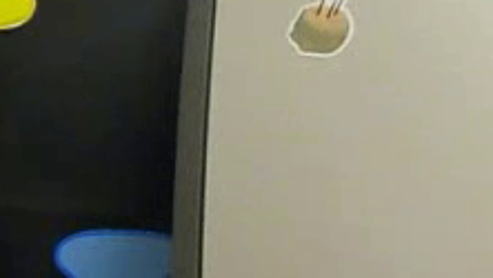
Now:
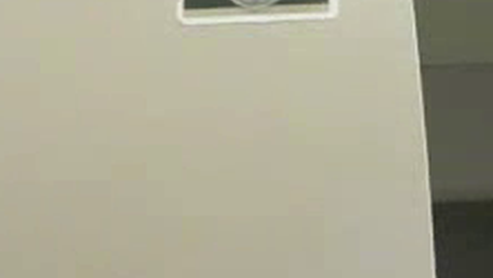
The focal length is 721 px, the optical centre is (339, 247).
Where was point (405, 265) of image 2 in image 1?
out of view
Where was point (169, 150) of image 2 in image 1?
out of view
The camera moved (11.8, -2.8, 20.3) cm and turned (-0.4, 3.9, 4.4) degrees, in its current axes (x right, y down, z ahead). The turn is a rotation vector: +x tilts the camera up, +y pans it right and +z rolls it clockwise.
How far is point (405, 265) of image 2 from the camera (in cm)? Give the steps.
Same point in image 1: out of view, so can't triangulate
Depth ≈ 21.3 cm
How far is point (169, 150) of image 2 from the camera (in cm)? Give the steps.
Same point in image 1: out of view, so can't triangulate
Depth ≈ 21.3 cm
